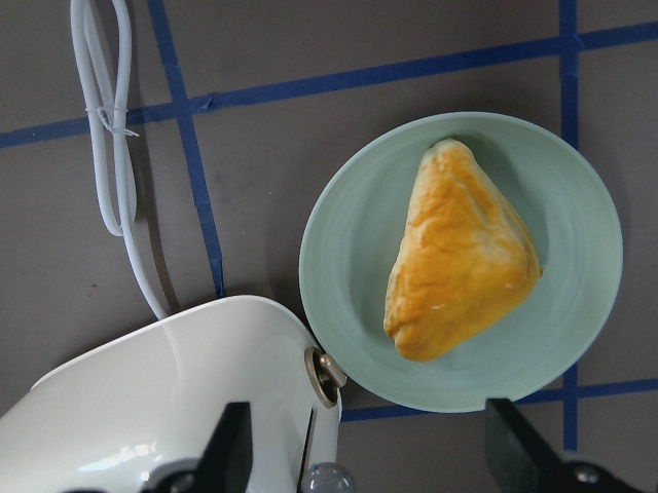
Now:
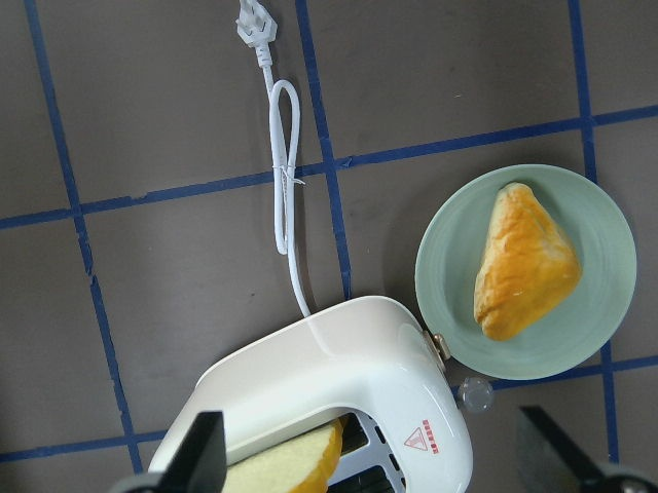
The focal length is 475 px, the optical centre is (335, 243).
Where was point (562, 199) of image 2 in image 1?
[522, 165]
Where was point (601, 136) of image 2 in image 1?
[590, 66]
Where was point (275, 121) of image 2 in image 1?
[82, 39]
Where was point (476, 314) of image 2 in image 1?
[386, 327]
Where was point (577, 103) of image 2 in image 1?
[555, 13]
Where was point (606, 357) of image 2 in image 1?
[570, 381]
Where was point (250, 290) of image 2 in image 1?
[89, 279]
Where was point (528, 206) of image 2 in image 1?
[462, 179]
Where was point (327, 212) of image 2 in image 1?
[183, 175]
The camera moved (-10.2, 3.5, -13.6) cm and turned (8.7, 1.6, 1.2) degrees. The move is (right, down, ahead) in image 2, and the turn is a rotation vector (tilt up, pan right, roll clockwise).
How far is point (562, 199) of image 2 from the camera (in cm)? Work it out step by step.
Same point in image 1: (522, 165)
Lens distortion: small
With the camera's turn undone = (522, 165) rotated by (-8.7, -1.6, -1.2) degrees = (504, 235)
Shift in x = 504 − 562 = -58 px
Pixels from centre = 504 − 335 = 169 px
Depth = (focal length × move right − pixels from centre × move ahead) ÷ shift = (475 × (-10.2) − 169 × (-13.6)) ÷ (-58) = (-4845 − (-2298.4)) ÷ (-58) = -2546.6 ÷ (-58) = 43.9 cm
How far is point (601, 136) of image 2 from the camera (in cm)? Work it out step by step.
Same point in image 1: (590, 66)
Lens distortion: small
With the camera's turn undone = (590, 66) rotated by (-8.7, -1.6, -1.2) degrees = (560, 141)
Shift in x = 560 − 601 = -41 px
Pixels from centre = 560 − 335 = 225 px
Depth = (focal length × move right − pixels from centre × move ahead) ÷ shift = (475 × (-10.2) − 225 × (-13.6)) ÷ (-41) = (-4845 − (-3060)) ÷ (-41) = -1785 ÷ (-41) = 43.5 cm
